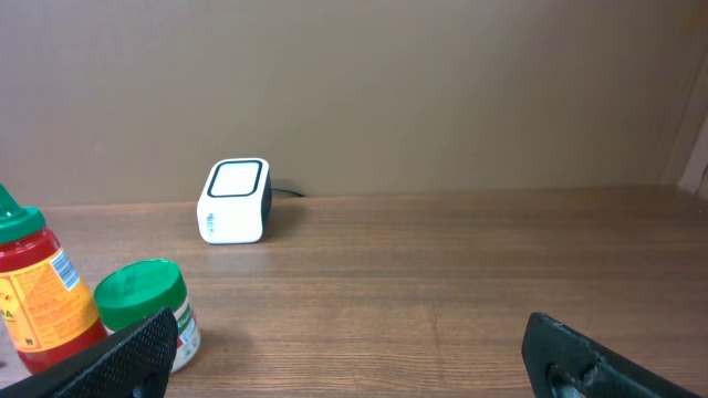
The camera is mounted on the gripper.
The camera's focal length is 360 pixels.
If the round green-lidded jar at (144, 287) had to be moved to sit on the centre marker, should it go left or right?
Right
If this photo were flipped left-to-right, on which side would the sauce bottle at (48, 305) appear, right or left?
Right
